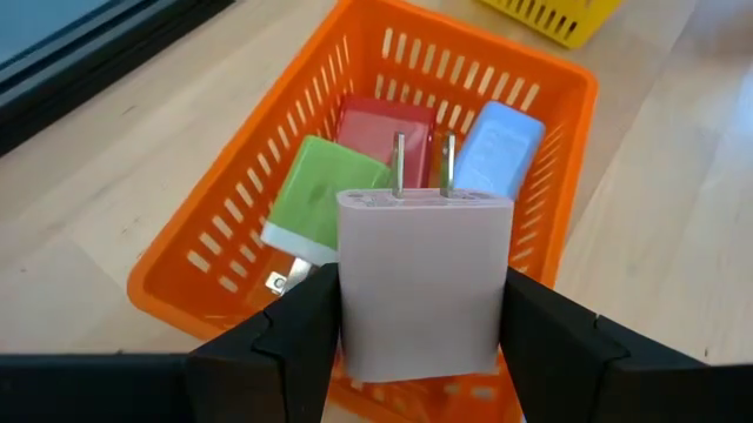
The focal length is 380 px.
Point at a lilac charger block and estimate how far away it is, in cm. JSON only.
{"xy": [426, 282], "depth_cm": 8.2}
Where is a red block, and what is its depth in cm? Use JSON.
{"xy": [382, 127], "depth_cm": 17.0}
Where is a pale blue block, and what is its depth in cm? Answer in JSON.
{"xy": [504, 143], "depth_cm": 14.8}
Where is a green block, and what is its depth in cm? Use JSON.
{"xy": [314, 196], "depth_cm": 12.4}
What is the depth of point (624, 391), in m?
0.055
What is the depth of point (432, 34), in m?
0.167
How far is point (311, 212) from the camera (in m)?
0.123
